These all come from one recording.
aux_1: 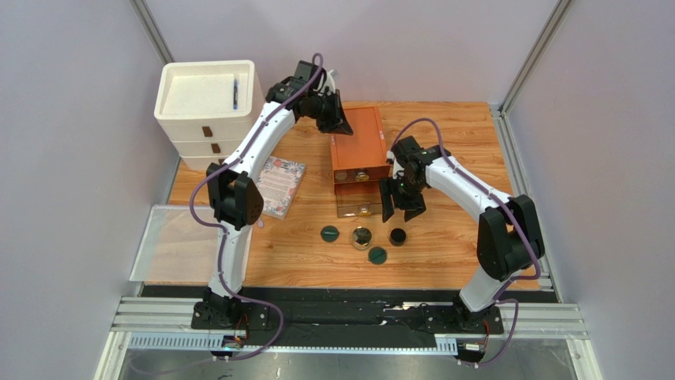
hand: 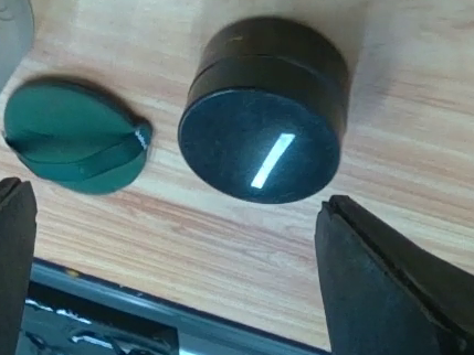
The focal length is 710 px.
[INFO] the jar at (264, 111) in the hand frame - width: 4.3 centimeters
